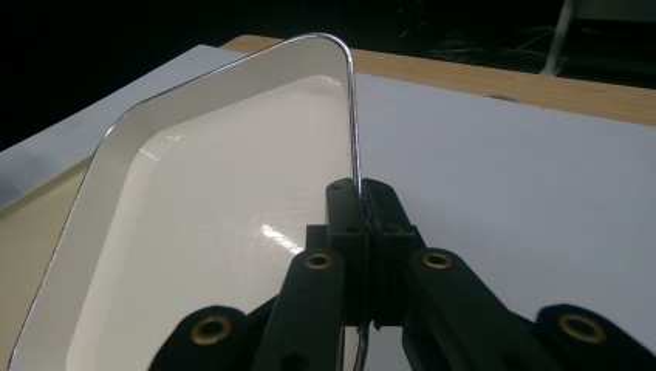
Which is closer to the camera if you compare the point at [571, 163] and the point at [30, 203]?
The point at [571, 163].
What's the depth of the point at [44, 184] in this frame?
382 mm.
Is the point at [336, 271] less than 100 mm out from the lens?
Yes.
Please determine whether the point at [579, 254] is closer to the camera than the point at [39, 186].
Yes.
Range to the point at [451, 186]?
285 mm.
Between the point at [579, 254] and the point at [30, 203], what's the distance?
522 mm.
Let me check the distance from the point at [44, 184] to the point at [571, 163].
539 mm.
